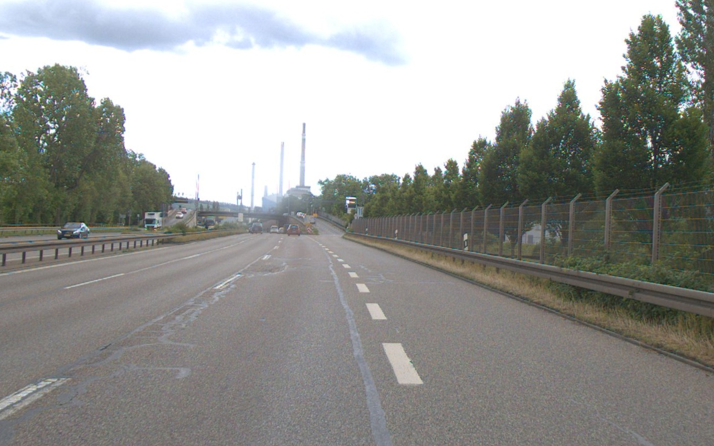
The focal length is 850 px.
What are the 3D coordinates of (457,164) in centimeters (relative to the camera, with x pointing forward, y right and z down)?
(5452, 653, -359)

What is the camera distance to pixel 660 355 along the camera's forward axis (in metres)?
10.3

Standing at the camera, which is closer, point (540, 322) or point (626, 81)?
point (540, 322)

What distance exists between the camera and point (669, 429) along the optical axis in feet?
21.0

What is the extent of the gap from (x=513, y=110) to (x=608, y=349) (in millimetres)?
28533

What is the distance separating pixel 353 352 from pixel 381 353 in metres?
0.34

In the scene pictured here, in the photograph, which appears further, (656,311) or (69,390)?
(656,311)

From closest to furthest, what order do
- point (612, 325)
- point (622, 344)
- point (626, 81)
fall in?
point (622, 344)
point (612, 325)
point (626, 81)

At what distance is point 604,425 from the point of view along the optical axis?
257 inches

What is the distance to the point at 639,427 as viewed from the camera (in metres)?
6.49

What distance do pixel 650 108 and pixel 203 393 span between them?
1709cm

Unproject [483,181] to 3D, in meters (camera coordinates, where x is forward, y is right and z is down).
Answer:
(38.20, 5.77, -1.79)

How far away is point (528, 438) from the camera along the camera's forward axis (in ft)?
20.0

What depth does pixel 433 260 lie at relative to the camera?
35.2 meters

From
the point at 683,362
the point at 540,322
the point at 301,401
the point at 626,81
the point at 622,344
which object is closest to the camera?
the point at 301,401

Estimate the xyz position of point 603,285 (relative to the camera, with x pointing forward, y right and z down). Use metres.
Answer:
(14.93, 4.40, 1.06)

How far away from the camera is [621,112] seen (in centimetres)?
2227

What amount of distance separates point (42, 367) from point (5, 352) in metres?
1.56

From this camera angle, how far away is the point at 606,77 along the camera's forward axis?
22.8 meters

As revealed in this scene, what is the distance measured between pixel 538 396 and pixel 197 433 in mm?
3245

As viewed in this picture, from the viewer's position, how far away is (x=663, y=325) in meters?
12.1

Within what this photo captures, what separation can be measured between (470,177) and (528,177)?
16.1 m

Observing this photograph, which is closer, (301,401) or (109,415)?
(109,415)
